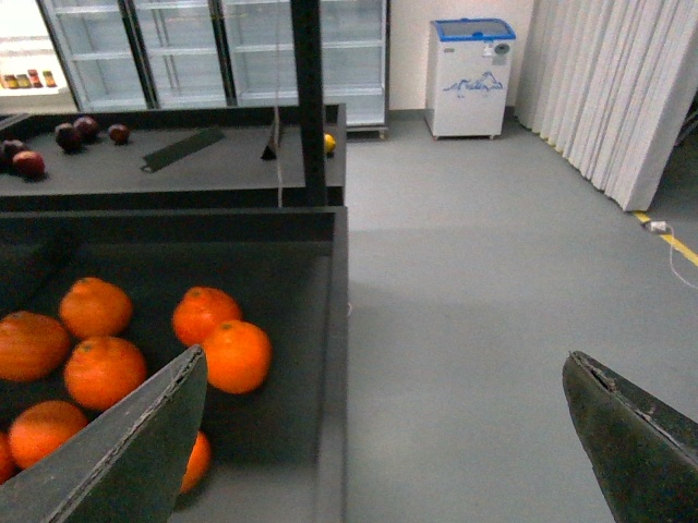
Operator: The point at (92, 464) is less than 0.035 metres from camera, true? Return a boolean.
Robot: False
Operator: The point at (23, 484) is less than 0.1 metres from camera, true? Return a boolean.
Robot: True
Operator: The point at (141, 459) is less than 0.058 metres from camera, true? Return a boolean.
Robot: False
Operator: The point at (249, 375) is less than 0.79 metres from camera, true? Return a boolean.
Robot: True
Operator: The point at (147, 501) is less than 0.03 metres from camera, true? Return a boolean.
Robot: False
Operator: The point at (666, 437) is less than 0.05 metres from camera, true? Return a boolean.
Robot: False
